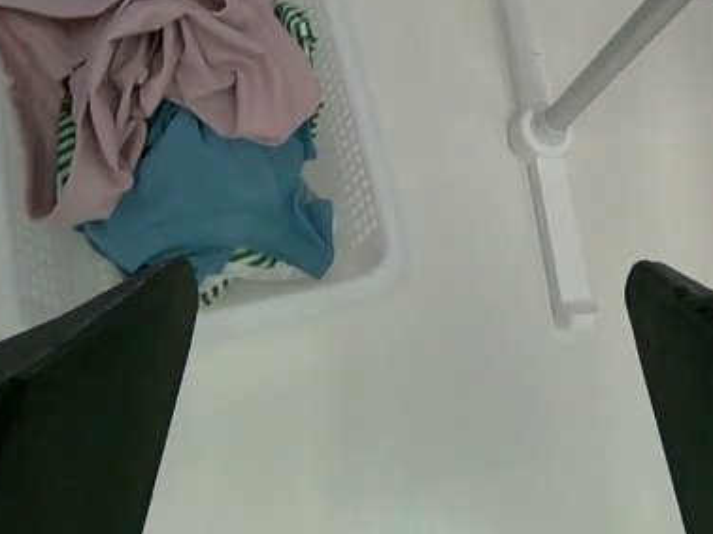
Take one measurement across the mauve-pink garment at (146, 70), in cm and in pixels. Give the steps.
Actual span ≈ 19.6 cm
Opposite edges: (17, 110), (283, 29)
Apparent span = √((283 − 17)² + (110 − 29)²) = 278 px
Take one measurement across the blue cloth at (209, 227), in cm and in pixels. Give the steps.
Actual span ≈ 10.2 cm
Opposite edges: (203, 278), (221, 136)
Apparent span = √((221 − 203)² + (278 − 136)²) = 143 px
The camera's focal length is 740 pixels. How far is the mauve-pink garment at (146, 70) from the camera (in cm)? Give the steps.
Distance = focal length × actual span ÷ apparent span = 740 × 19.6 ÷ 278 = 52.2 cm
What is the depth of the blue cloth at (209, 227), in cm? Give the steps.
Distance = focal length × actual span ÷ apparent span = 740 × 10.2 ÷ 143 = 52.8 cm
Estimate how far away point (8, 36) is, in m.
0.49
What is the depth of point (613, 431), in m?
0.61
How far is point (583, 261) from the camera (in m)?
0.65
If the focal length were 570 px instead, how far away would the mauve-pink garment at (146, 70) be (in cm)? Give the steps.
Distance = focal length × actual span ÷ apparent span = 570 × 19.6 ÷ 278 = 40.2 cm
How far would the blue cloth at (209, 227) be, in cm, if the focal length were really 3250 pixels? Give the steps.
Distance = focal length × actual span ÷ apparent span = 3250 × 10.2 ÷ 143 = 231.8 cm
